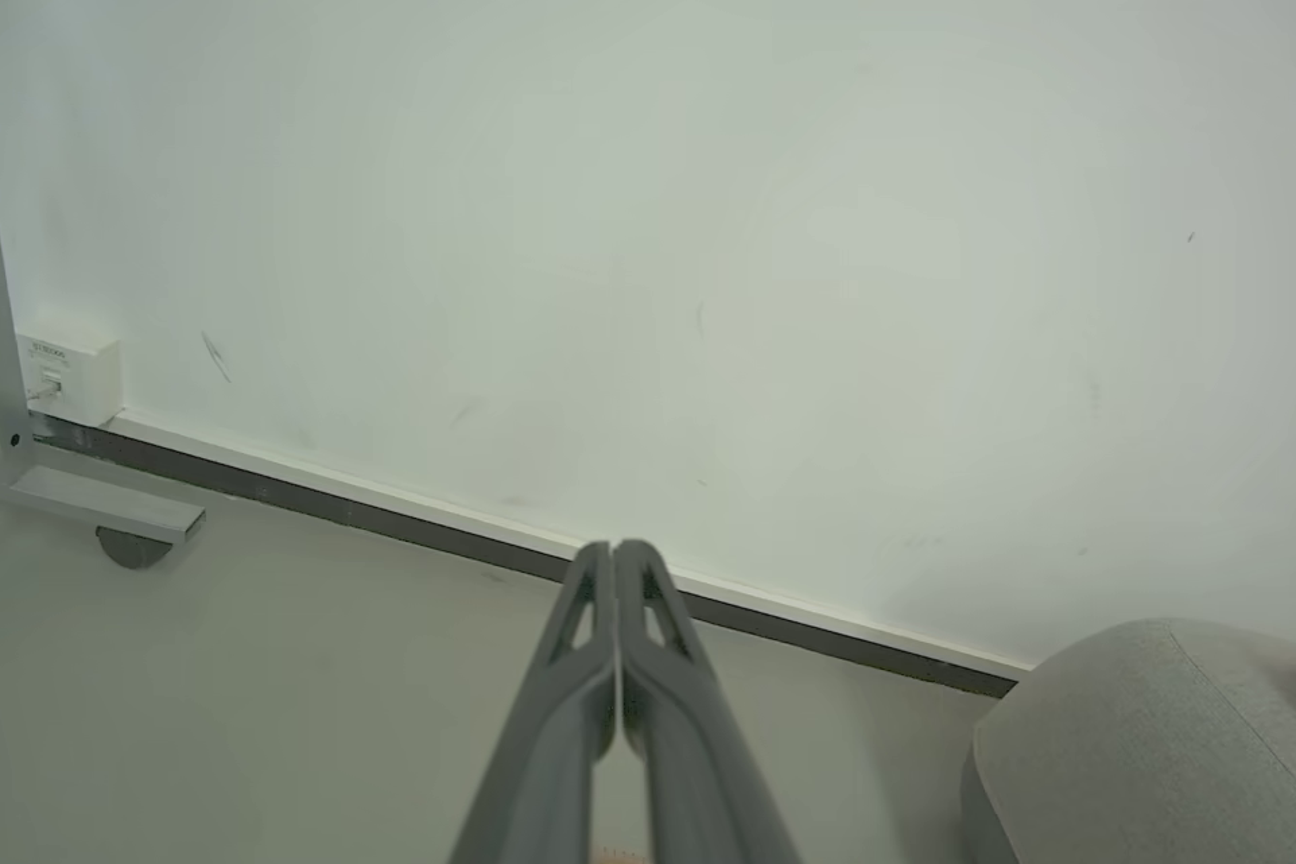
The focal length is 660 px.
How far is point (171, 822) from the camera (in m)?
0.484
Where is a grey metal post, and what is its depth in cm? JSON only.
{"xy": [34, 484], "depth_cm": 60.1}
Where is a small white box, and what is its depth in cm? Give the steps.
Position in the image: (69, 360)
Endpoints: (67, 330), (74, 421)
Span in the image = sqrt((74 - 67)^2 + (421 - 330)^2) = 91 px
True span ≈ 9.5 cm
Depth = focal length * true span / span in the image = 660 * 9.5 / 91 = 68.9 cm
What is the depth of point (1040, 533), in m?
0.775
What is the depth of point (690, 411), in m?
0.703
